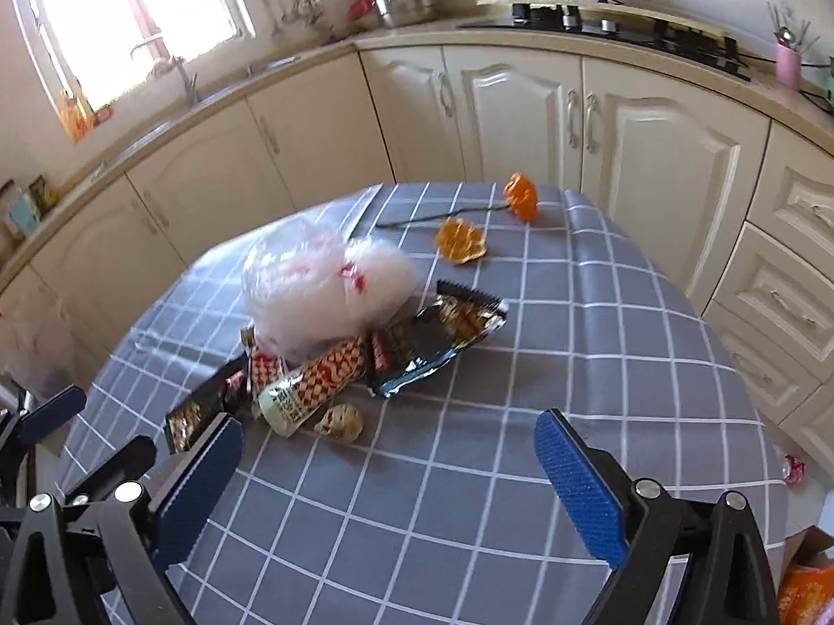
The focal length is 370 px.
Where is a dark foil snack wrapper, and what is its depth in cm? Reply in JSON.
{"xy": [439, 331], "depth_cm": 21.2}
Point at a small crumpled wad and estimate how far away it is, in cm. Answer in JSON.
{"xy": [340, 420], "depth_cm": 19.1}
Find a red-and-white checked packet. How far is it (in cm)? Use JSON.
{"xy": [321, 382], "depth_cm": 21.1}
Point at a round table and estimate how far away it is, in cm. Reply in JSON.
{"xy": [593, 373], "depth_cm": 18.0}
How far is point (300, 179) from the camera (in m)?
1.180
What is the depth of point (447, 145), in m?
1.057
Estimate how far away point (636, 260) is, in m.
0.221
